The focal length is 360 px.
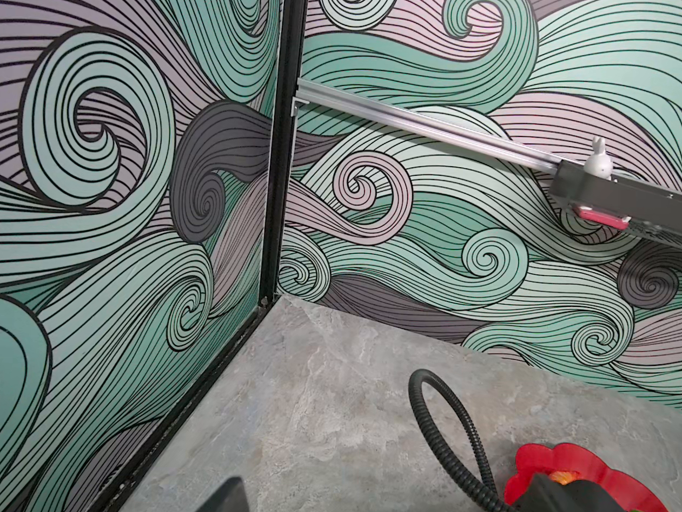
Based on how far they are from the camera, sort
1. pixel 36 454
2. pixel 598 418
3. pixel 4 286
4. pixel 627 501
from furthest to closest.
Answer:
1. pixel 598 418
2. pixel 627 501
3. pixel 36 454
4. pixel 4 286

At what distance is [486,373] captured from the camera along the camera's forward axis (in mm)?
691

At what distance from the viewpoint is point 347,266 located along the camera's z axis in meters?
0.794

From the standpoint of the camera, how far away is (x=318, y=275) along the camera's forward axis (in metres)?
0.817

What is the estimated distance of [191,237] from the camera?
525mm

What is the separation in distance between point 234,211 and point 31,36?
35.5 cm

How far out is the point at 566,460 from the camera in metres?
0.482

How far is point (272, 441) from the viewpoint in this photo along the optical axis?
49.1cm

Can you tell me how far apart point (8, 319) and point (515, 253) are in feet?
2.380

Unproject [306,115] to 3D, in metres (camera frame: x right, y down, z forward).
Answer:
(-0.058, -0.241, 0.705)

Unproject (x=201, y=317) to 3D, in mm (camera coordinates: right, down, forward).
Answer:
(-216, 93, 605)

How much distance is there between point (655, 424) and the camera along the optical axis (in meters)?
0.638

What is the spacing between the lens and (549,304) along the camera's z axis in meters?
0.720

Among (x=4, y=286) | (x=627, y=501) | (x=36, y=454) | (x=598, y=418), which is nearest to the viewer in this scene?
(x=4, y=286)

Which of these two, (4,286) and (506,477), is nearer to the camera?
(4,286)

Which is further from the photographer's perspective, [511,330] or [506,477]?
[511,330]

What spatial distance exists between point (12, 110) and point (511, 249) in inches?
27.94

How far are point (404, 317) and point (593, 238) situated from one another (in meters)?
0.409

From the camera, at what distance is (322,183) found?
74.6cm

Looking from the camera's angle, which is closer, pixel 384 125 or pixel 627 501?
pixel 627 501

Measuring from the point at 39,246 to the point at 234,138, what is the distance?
309 mm

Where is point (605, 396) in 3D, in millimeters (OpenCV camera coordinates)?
(558, 276, 688)

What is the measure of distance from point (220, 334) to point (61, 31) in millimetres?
480
